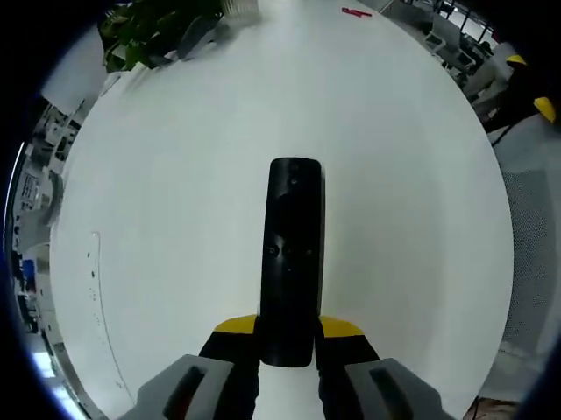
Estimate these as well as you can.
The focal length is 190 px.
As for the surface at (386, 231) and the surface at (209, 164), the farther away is the surface at (209, 164).
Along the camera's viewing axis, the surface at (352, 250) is 0.131m out.
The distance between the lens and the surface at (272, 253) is 0.114m.
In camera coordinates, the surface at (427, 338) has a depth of 0.110m.
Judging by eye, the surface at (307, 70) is 0.169m from the camera.
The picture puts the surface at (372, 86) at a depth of 0.159m.
